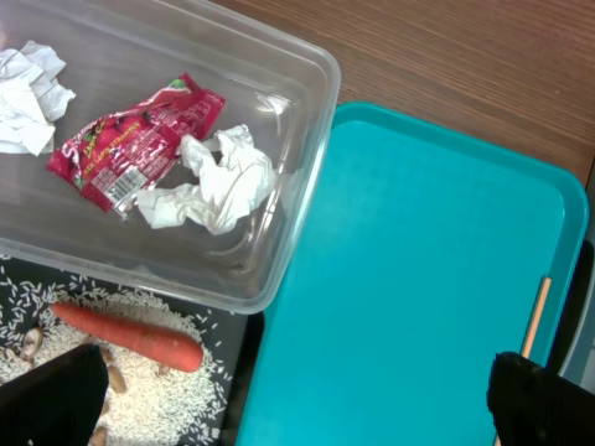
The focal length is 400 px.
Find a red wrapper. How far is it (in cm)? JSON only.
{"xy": [117, 159], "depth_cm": 32.3}
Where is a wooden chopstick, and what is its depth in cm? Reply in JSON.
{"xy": [541, 299], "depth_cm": 42.0}
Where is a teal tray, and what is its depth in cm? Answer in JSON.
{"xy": [448, 218], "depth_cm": 40.1}
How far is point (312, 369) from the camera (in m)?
0.386
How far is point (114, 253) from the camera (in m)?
0.337
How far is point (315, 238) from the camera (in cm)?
37.9
